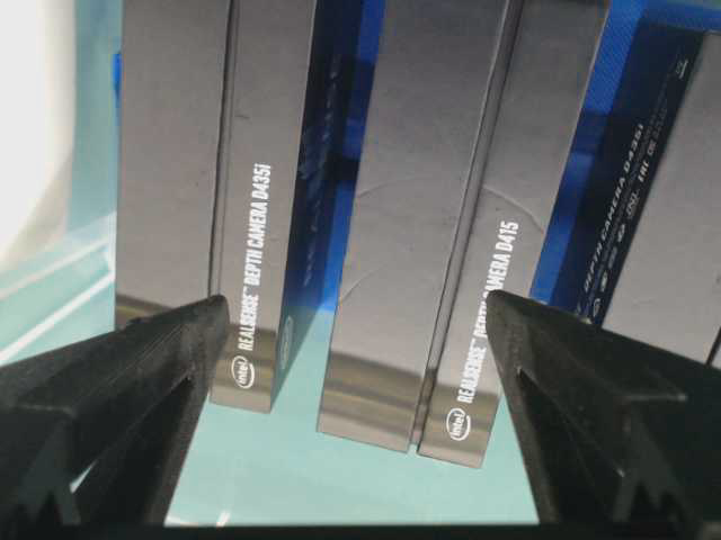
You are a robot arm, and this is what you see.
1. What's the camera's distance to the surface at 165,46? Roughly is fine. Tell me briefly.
From the lens, the surface at 165,46 is about 201 mm away.
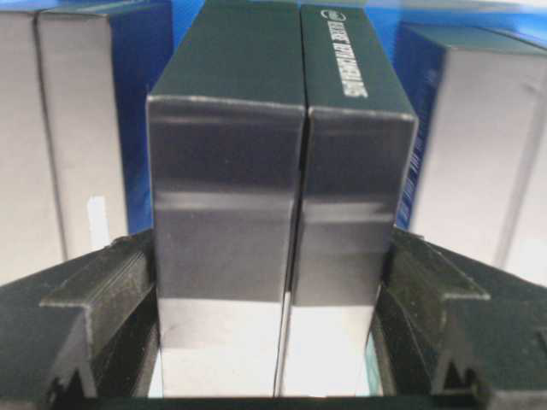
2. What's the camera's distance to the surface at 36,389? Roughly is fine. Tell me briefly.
From the lens, the surface at 36,389 is about 78 mm away.
